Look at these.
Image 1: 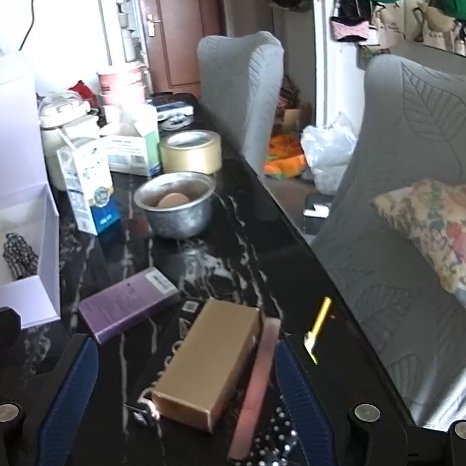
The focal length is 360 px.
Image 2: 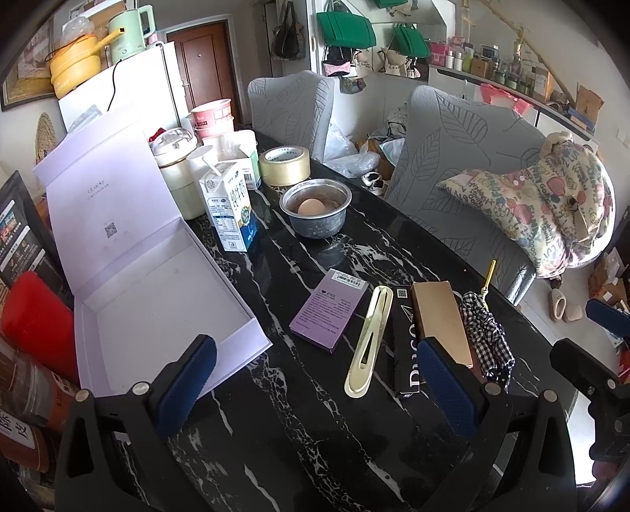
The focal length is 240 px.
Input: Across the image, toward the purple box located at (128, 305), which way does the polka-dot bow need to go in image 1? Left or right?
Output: left
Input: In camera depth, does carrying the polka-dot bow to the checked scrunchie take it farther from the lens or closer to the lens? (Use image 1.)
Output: farther
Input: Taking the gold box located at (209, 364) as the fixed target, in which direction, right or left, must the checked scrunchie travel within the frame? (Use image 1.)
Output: right
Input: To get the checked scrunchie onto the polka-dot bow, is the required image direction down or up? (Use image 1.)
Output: down
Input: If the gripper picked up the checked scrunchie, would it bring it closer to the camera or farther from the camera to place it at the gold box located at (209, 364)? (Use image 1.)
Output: closer
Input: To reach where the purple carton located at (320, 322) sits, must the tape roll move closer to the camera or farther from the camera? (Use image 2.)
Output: closer
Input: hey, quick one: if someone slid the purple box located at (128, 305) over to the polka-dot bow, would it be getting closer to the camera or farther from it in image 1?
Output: closer
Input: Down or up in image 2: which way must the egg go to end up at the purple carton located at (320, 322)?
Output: down
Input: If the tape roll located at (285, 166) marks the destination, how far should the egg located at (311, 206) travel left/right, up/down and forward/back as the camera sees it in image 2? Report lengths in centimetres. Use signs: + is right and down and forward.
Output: [-5.0, -10.2, 8.5]
